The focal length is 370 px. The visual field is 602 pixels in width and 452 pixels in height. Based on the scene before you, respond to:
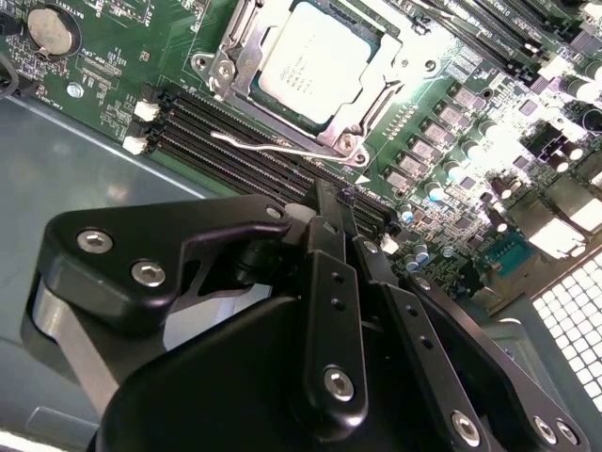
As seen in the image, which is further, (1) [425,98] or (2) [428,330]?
(1) [425,98]

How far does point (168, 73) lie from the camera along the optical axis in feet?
0.604

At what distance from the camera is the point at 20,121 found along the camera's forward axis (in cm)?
18.2

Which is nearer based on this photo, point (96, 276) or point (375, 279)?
point (96, 276)

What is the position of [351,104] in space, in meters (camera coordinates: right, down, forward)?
(0.025, -0.057, 0.179)

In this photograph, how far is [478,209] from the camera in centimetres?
21.4

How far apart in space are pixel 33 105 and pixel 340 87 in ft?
0.521

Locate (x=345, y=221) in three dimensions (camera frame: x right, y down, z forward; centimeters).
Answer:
(1.7, -0.1, 13.6)

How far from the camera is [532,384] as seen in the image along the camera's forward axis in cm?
9.1

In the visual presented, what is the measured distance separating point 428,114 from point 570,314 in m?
0.120

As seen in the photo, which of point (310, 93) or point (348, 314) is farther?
point (310, 93)

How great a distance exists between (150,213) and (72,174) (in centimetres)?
12.0

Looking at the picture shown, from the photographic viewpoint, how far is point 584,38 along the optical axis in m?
0.149

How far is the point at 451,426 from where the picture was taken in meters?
0.064

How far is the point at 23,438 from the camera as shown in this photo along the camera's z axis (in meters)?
0.091

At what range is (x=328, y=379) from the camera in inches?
2.48

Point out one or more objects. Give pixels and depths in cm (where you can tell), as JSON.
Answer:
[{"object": "cpu cover", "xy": [243, 58], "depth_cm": 17.1}, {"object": "wire lever", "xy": [268, 147]}]
